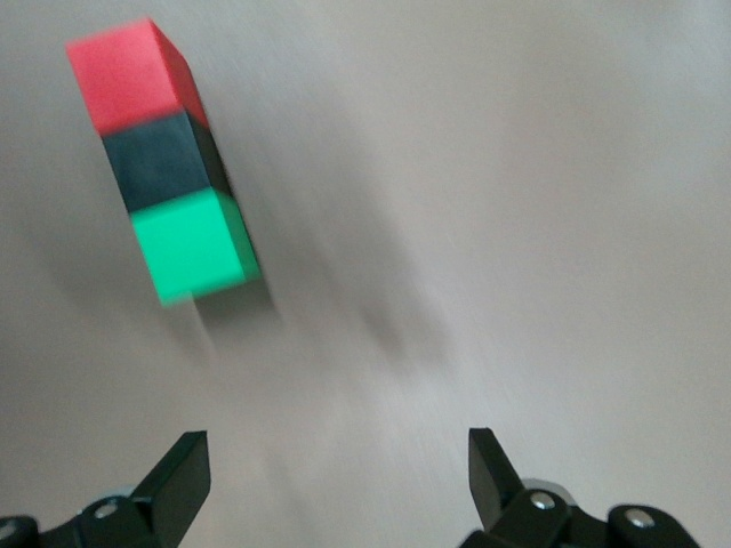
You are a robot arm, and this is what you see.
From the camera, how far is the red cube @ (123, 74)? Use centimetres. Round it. 17 centimetres
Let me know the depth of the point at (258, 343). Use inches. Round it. 8 inches
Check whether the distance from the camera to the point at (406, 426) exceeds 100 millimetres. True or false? True
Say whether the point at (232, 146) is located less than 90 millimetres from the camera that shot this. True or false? False
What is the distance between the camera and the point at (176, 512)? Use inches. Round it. 5 inches
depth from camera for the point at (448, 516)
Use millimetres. 224 millimetres
